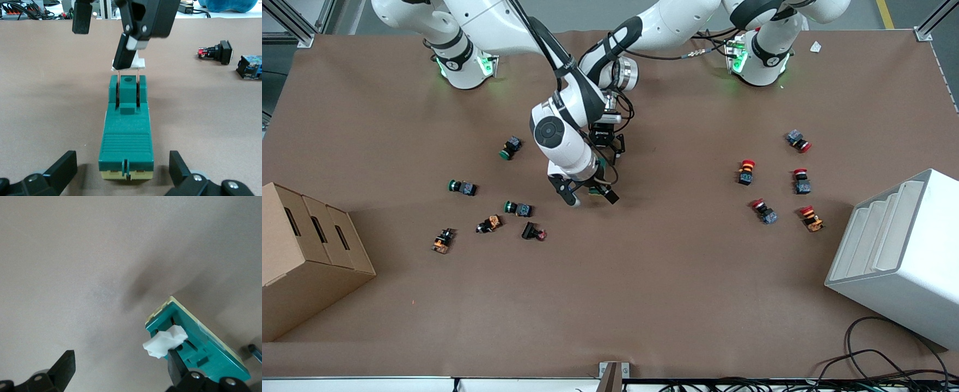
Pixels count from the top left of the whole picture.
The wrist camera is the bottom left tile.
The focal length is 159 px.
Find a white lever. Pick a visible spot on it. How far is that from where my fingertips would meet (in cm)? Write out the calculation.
Where the fingertips would meet: pixel (121, 352), depth ~ 16.4 cm
White lever: pixel (166, 343), depth ~ 14.1 cm
Forward = object depth - fingertip depth = 14.1 - 16.4 = -2.3 cm
Right of the fingertips ~ 4.1 cm
Down from the fingertips ~ -1.6 cm
Straight-line distance = sqrt(forward**2 + right**2 + down**2) = sqrt((-2.3)**2 + 4.1**2 + (-1.6)**2) = 5.0 cm
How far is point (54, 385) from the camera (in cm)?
11.1
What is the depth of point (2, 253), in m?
0.21
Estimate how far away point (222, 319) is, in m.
0.18
